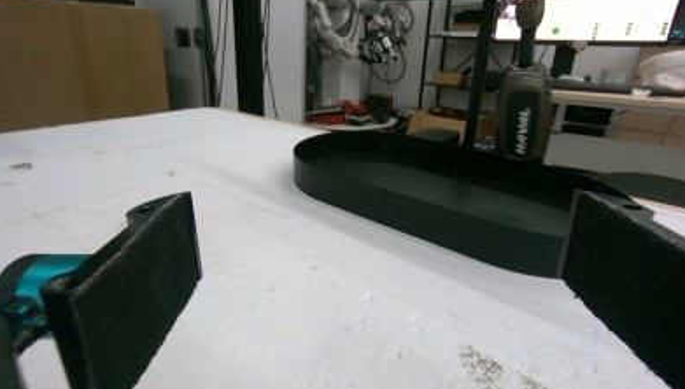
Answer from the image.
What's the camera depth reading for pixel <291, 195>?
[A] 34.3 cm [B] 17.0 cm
[A] 34.3 cm

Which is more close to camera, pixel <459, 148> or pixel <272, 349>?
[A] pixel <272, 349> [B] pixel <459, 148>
[A] pixel <272, 349>

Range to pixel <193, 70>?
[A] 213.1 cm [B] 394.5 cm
[A] 213.1 cm

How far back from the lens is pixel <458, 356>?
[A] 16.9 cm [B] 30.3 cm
[A] 16.9 cm

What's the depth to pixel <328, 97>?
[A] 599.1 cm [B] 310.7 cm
[B] 310.7 cm

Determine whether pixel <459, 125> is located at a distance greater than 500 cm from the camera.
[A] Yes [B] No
[B] No

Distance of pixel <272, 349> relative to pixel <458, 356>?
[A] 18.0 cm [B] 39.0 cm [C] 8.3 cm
[C] 8.3 cm

